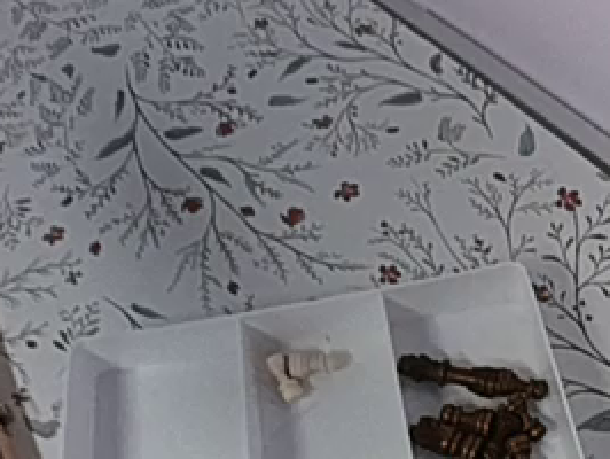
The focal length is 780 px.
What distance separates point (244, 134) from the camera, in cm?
57.6 cm
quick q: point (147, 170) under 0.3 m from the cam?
nope
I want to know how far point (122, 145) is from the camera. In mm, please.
592 mm
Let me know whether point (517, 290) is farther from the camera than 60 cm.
nope
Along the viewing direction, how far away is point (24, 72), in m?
0.683 m
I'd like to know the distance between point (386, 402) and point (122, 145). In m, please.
0.298 m
